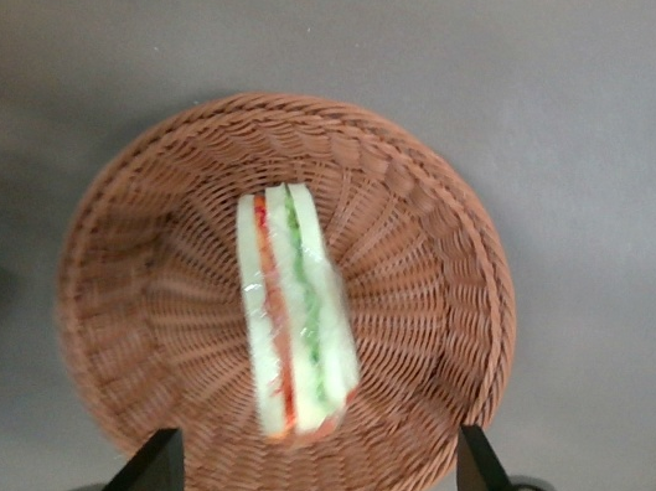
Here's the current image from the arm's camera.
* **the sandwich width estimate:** 2 inches.
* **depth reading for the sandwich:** 10 inches.
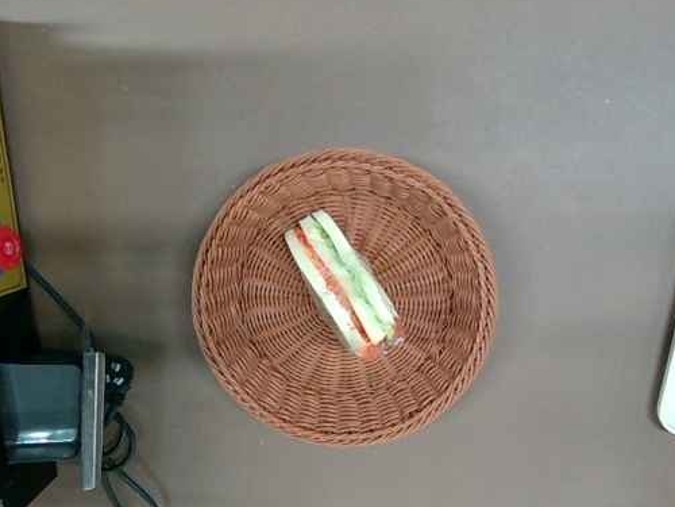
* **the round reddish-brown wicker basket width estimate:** 11 inches.
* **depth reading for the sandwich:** 18 inches.
